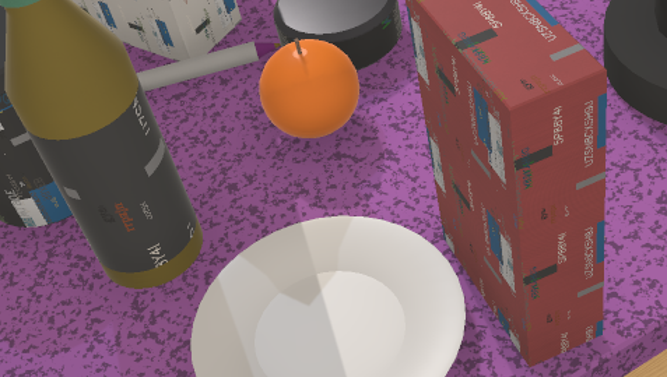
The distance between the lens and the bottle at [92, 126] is 49 centimetres.
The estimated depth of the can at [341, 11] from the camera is 67 centimetres.
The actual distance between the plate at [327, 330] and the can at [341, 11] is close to 24 centimetres.
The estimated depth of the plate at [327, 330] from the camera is 53 centimetres.
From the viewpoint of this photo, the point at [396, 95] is 65 centimetres away.
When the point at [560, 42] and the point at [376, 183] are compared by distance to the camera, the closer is the point at [560, 42].
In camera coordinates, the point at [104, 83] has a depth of 48 centimetres.
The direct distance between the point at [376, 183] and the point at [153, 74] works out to 19 centimetres.
